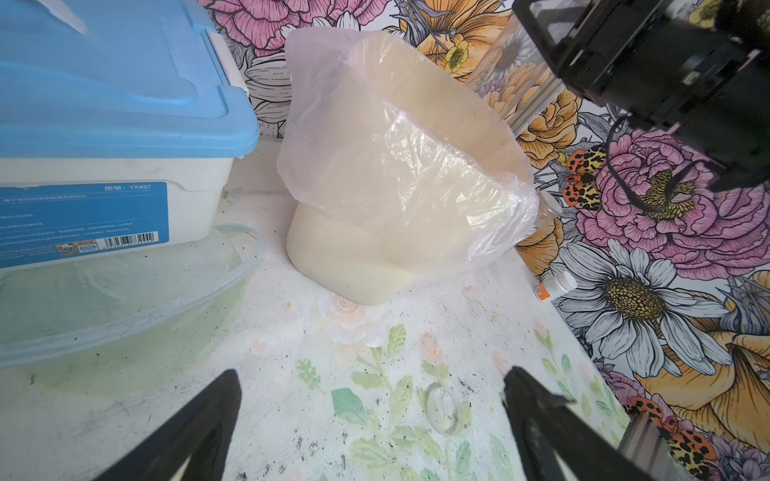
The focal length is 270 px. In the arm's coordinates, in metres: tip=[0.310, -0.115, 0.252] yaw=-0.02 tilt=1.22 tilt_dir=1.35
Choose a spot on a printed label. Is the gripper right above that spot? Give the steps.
Printed label: pixel (76, 219)
Where the gripper would land: (253, 442)
Error right in the image ≈ -0.193 m
Error up in the image ≈ 0.132 m
Image right, in the arm's axes = (cos(yaw), sin(yaw)) = (cos(-0.02), sin(-0.02)) = (1.000, -0.020)
Image up, in the arm's axes = (-sin(yaw), cos(yaw)) = (0.020, 1.000)
Move = error right × image right + error up × image up = -0.193 × (1.000, -0.020) + 0.132 × (0.020, 1.000) = (-0.190, 0.136) m
Goal = tip + move = (0.310, -0.115) + (-0.190, 0.136) = (0.120, 0.021) m
Length of the move = √((-0.190)² + 0.136²) = 0.234 m
Lined up (within 0.02 m)? 0.234 ≥ 0.02, so no
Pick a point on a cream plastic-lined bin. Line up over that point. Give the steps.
Cream plastic-lined bin: pixel (129, 121)
Where the gripper would land: (253, 442)
Error right in the image ≈ -0.154 m
Error up in the image ≈ 0.152 m
Image right, in the arm's axes = (cos(yaw), sin(yaw)) = (cos(-0.02), sin(-0.02)) = (1.000, -0.020)
Image up, in the arm's axes = (-sin(yaw), cos(yaw)) = (0.020, 1.000)
Move = error right × image right + error up × image up = -0.154 × (1.000, -0.020) + 0.152 × (0.020, 1.000) = (-0.151, 0.155) m
Goal = tip + move = (0.310, -0.115) + (-0.151, 0.155) = (0.159, 0.040) m
Length of the move = √((-0.151)² + 0.155²) = 0.216 m
Lined up already (within 0.02 m)? 0.216 ≥ 0.02, so no
